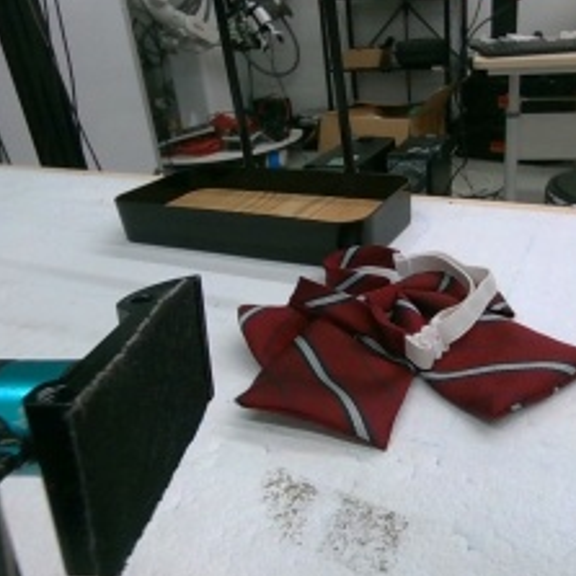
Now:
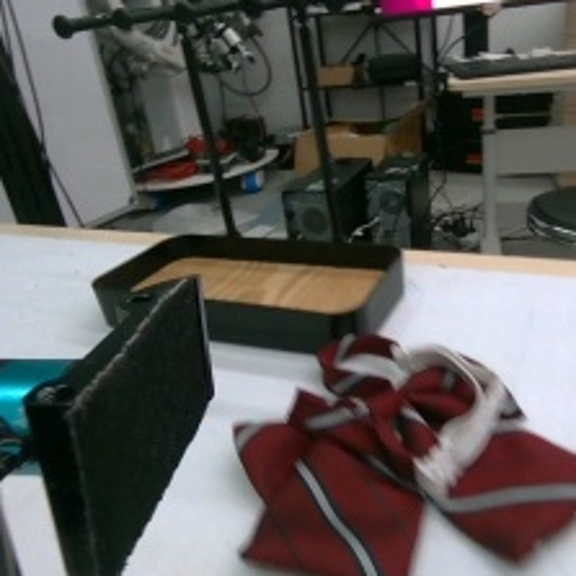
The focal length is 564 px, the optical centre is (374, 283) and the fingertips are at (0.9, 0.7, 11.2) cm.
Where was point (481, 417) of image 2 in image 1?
[470, 305]
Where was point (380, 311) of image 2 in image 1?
[388, 232]
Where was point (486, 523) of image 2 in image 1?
[467, 386]
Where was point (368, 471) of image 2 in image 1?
[361, 346]
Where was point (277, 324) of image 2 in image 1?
[287, 241]
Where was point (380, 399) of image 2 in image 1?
[378, 292]
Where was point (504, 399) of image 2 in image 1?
[496, 297]
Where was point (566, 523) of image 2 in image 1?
[544, 393]
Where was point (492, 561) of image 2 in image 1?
[471, 421]
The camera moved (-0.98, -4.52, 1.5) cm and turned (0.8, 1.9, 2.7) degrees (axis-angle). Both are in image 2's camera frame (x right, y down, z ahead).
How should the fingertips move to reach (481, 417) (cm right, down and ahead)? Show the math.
In image 1: (470, 305)
Lens distortion: small
Without the rotation = (470, 305) rotated by (-0.8, -1.9, -2.7) degrees = (452, 309)
Disparity in y = 309 - 417 = -108 px
Pixels from centre = 309 - 283 = 26 px
Depth = (focal length * move down - pixels from centre * move ahead) / disparity = (564 * (-4.52) - 26 * 1.5) / (-108) = (-2549.28 - 39) / (-108) = -2588.28 / (-108) = 24.0 cm
Right of the camera = (x - centre x) * depth / focal length = (481 - 374) * 24.0 / 564 = 4.6 cm
Down from the camera = (y - centre y) * depth / focal length = (417 - 283) * 24.0 / 564 = 5.7 cm
From the fingertips = (right, down, depth) - fingertips = (4.6, 5.7, 24.0) - (0.9, 0.7, 11.2) = (3.7, 5.0, 12.8) cm
Is that point where the fingertips would close? no
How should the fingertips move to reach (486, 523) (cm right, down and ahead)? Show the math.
In image 1: (467, 386)
Lens distortion: small
Without the rotation = (467, 386) rotated by (-0.8, -1.9, -2.7) degrees = (453, 390)
Disparity in y = 390 - 523 = -133 px
Pixels from centre = 390 - 283 = 107 px
Depth = (focal length * move down - pixels from centre * move ahead) / disparity = (564 * (-4.52) - 107 * 1.5) / (-133) = (-2549.28 - 160.5) / (-133) = -2709.78 / (-133) = 20.4 cm
Right of the camera = (x - centre x) * depth / focal length = (486 - 374) * 20.4 / 564 = 4.1 cm
Down from the camera = (y - centre y) * depth / focal length = (523 - 283) * 20.4 / 564 = 8.7 cm
From the fingertips = (right, down, depth) - fingertips = (4.1, 8.7, 20.4) - (0.9, 0.7, 11.2) = (3.2, 8.0, 9.2) cm
Is that point where the fingertips would close? no
